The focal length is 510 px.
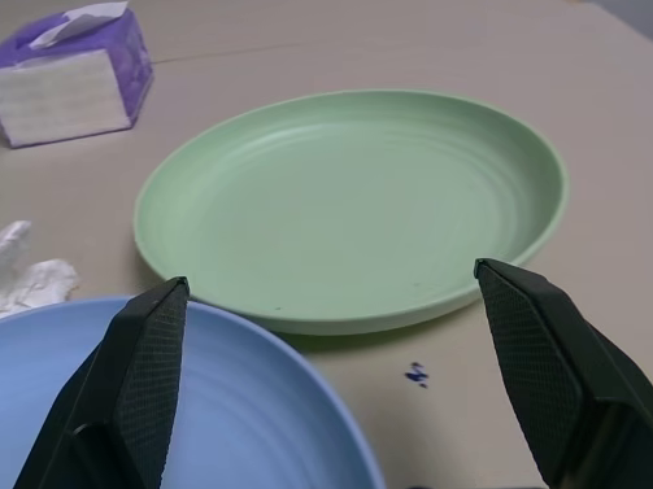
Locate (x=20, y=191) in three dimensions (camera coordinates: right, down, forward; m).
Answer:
(-0.197, -0.034, 0.316)

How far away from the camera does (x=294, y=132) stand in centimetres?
32.5

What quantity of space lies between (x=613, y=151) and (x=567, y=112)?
52 mm

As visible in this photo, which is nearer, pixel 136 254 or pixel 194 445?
pixel 194 445

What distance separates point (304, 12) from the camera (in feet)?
1.890

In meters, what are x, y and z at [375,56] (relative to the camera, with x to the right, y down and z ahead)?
(0.042, -0.163, 0.450)

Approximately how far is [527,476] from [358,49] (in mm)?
397

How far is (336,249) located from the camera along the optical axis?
0.799 feet

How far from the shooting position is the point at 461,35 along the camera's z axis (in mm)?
463

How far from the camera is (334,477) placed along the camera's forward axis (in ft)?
0.475

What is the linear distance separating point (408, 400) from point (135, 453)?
118mm

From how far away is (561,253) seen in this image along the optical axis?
0.234 metres

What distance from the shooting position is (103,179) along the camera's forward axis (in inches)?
12.71

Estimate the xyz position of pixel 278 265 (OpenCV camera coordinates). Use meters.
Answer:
(-0.022, 0.010, 0.237)

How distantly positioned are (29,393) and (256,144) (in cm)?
19.0

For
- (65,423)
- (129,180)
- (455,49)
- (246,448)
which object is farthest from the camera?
(455,49)

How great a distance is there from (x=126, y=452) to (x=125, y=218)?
227 millimetres

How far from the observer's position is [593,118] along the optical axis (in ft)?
1.065

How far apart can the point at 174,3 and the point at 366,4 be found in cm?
26.5

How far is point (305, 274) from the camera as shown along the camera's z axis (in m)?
0.231

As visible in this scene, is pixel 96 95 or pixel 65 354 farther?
pixel 96 95

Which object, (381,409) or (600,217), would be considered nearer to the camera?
(381,409)

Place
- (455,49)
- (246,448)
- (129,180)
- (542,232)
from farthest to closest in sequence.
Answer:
(455,49)
(129,180)
(542,232)
(246,448)
